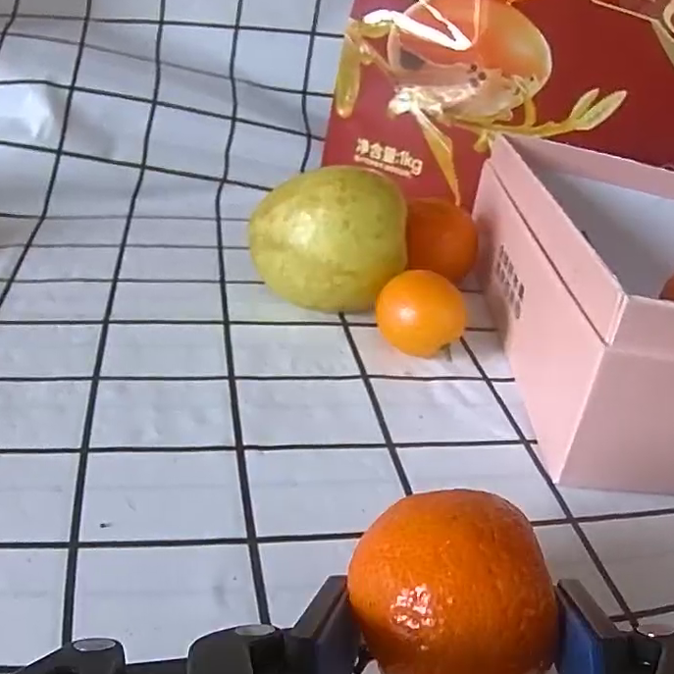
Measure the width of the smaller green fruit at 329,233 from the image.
6.2 cm.
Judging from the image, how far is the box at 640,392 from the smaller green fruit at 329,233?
12.8 cm.
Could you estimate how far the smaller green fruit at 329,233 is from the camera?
26.4 cm.
